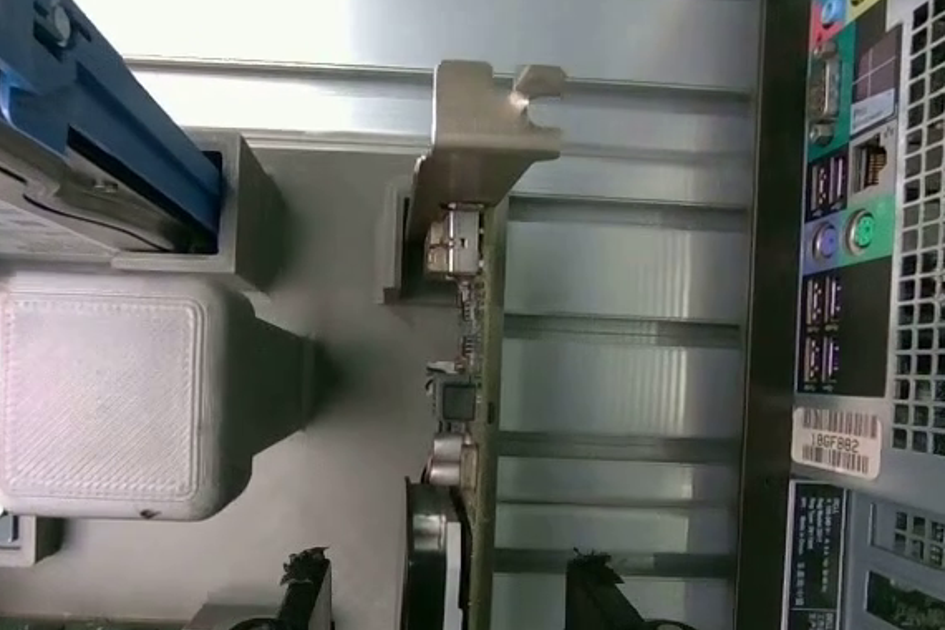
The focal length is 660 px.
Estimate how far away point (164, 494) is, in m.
0.074
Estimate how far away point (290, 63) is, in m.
0.219
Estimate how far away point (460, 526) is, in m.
0.141
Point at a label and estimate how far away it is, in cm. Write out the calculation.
Location: (839, 443)
Edges: (834, 472), (839, 411)
Apparent size = sqrt((839 - 834)^2 + (472 - 411)^2) = 61 px
Real size ≈ 1.8 cm
Distance from the camera = focal length * real size / apparent size = 660 * 1.8 / 61 = 19.5 cm
